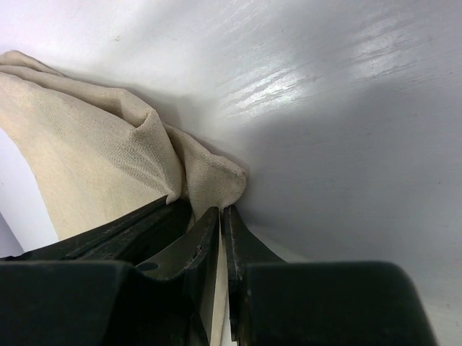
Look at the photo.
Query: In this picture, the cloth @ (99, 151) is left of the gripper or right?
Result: My answer: left.
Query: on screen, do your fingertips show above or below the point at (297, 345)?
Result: The fingertips appear above the point at (297, 345) in the frame.
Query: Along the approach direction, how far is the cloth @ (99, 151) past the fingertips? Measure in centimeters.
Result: Still 3.5 centimeters.
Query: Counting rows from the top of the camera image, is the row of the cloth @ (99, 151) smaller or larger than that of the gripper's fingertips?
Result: The row number is smaller for the cloth @ (99, 151).
